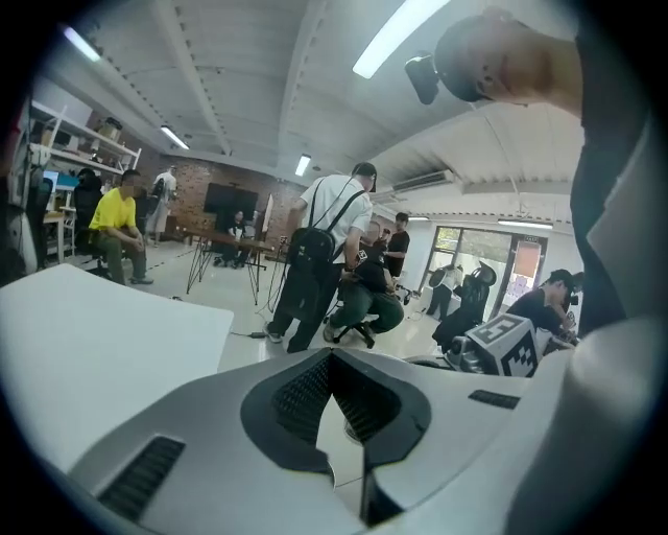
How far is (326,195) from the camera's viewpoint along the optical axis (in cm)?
91.2

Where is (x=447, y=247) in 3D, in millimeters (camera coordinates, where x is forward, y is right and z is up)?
(4718, 3906, 673)

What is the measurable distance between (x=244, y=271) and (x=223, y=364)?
242.7 cm

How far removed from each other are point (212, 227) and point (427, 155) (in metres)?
5.316

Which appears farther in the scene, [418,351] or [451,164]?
[451,164]

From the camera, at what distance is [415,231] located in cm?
555.6

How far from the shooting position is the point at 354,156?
2.978m

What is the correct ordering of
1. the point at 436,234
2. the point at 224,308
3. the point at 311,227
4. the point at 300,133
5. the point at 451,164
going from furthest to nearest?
the point at 436,234 > the point at 300,133 > the point at 451,164 > the point at 224,308 > the point at 311,227

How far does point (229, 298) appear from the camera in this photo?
1766 millimetres

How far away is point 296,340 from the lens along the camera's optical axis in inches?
43.06

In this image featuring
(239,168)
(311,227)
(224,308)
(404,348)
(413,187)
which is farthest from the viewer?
(239,168)

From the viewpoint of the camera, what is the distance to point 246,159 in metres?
3.623

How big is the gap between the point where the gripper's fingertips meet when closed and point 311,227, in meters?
0.817

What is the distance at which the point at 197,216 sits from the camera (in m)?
3.449

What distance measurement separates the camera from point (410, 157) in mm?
2431

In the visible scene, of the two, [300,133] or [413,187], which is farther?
[413,187]

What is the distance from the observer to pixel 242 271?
2.931 m

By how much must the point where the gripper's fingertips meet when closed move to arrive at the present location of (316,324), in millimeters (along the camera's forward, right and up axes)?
(946, -125, -349)

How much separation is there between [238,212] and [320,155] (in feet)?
7.747

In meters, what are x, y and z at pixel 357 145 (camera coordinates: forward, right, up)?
(2.579, 0.459, 2.327)

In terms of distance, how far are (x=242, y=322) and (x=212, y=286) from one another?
958 millimetres

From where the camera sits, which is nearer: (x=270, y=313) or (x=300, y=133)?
(x=270, y=313)

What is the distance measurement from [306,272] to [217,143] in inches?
185.14

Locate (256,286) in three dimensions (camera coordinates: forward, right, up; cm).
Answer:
(232.8, -121.8, -31.8)

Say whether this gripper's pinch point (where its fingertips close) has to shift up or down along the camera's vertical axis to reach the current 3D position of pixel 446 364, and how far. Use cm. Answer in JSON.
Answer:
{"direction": "down", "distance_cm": 7.1}

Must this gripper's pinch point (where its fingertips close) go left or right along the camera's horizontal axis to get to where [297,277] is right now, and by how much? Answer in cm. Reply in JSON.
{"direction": "left", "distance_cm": 21.7}

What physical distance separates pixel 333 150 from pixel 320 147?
0.914 ft
